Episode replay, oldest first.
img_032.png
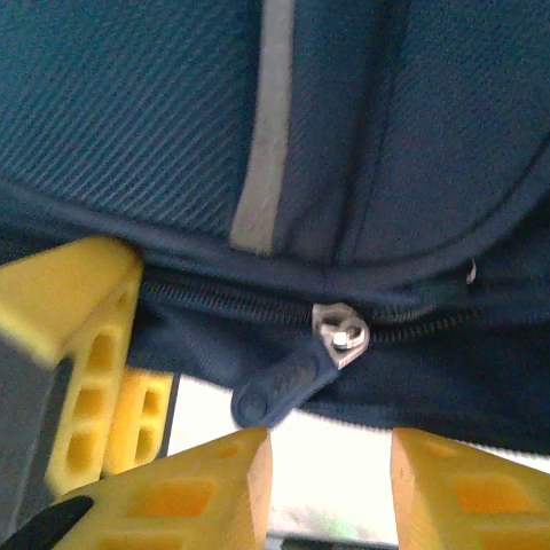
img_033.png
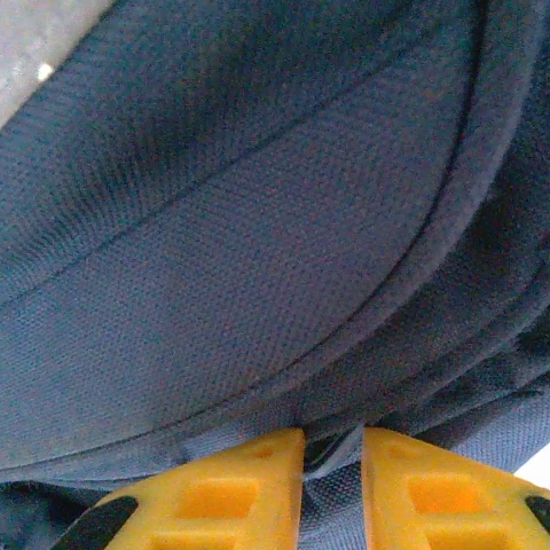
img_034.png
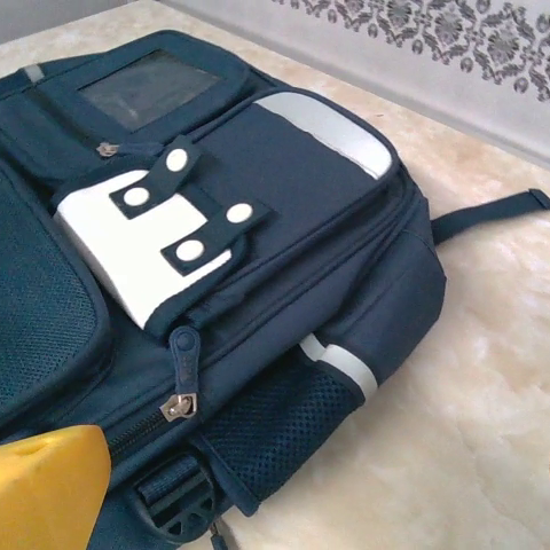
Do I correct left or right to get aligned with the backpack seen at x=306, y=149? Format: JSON {"result": "left"}
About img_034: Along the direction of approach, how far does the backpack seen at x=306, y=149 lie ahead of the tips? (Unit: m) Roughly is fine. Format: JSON {"result_m": 0.23}
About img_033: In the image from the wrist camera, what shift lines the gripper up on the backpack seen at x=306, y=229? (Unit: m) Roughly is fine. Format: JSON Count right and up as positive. {"right_m": 0.00, "up_m": 0.05}
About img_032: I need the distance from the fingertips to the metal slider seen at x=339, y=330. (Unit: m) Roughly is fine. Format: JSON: {"result_m": 0.03}
